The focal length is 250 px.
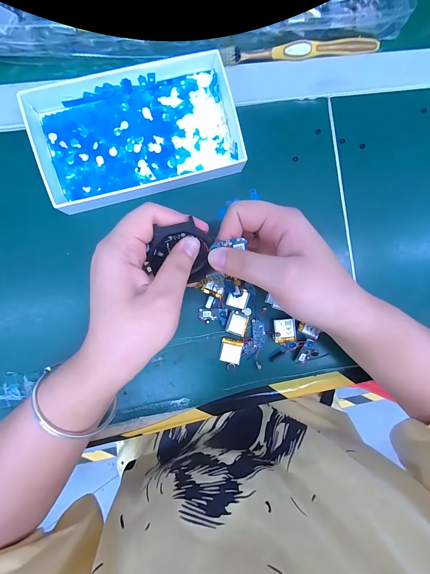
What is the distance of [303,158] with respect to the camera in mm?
262

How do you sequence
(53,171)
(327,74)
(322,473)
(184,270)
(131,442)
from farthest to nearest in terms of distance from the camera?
(131,442), (327,74), (53,171), (322,473), (184,270)

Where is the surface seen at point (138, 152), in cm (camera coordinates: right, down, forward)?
(-7.3, -12.8, 23.9)

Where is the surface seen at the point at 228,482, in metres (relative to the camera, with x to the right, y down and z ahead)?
(0.012, 0.169, 0.217)

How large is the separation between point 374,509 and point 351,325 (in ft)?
0.42

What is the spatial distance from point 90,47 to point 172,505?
413 millimetres

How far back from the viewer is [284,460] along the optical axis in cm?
22.9

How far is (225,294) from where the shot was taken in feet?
0.83

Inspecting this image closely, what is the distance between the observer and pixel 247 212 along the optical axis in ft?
0.58

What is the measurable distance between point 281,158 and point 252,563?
337mm

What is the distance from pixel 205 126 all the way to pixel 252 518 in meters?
0.34

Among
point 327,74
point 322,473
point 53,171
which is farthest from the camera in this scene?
point 327,74

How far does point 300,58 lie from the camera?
0.835 feet

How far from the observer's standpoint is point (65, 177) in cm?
23.5

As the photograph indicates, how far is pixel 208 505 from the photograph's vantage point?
0.20 m

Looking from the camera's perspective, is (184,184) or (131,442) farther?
(131,442)

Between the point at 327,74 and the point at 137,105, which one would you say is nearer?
the point at 137,105

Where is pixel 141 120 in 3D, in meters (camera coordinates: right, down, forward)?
(-0.070, -0.158, 0.237)

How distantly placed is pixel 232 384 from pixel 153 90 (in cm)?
29.5

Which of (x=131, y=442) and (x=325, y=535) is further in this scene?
(x=131, y=442)

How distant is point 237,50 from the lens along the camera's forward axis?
24.5cm

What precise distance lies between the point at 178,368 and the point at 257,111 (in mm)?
272

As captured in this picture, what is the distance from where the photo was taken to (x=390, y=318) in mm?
182
